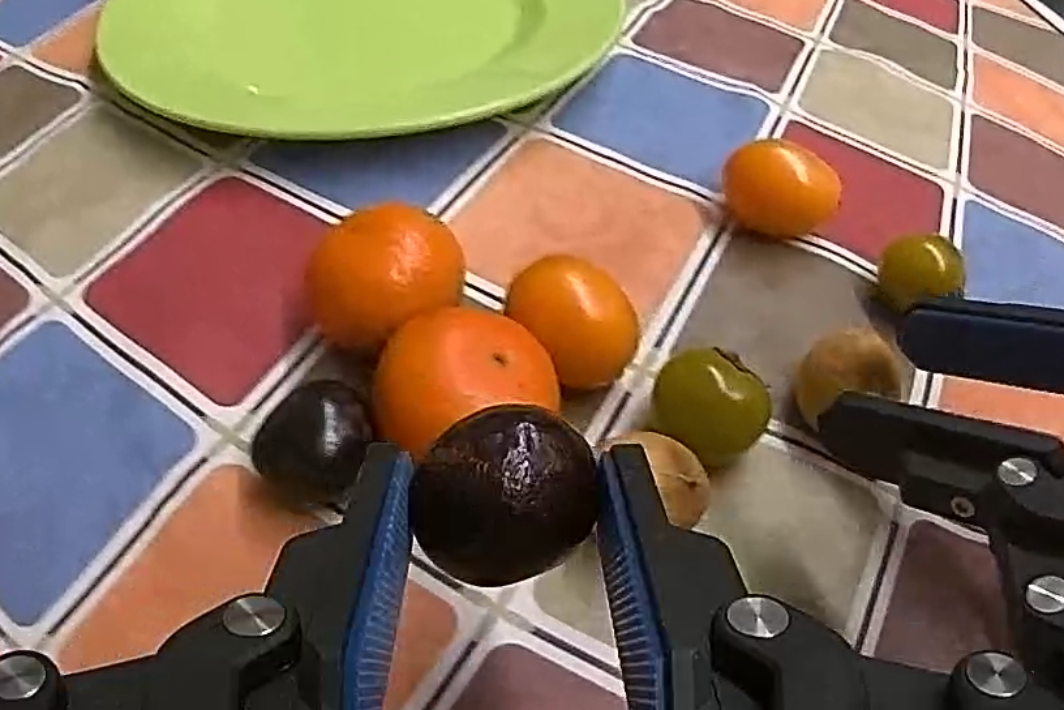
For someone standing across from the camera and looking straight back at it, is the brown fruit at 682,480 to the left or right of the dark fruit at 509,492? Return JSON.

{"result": "left"}

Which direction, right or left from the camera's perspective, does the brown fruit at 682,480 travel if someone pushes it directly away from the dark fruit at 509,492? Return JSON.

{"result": "right"}

